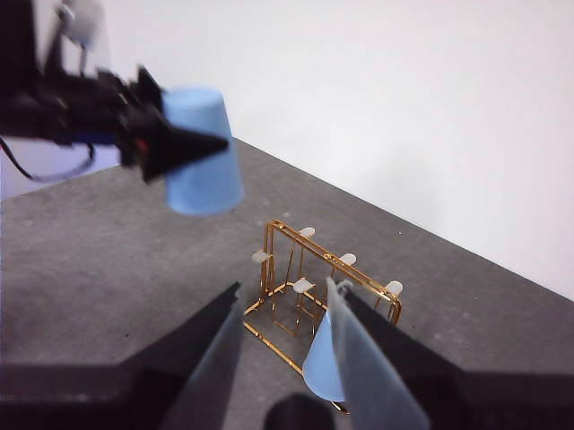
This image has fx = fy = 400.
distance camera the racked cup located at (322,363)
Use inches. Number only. 19.6
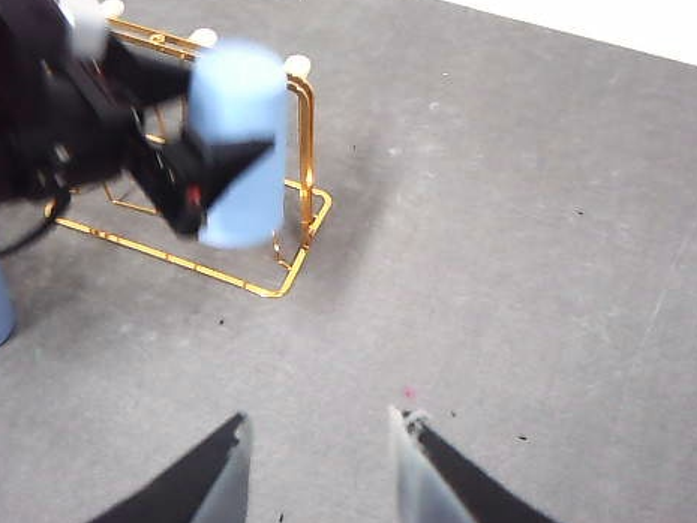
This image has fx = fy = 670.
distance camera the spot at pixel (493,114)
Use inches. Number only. 27.9
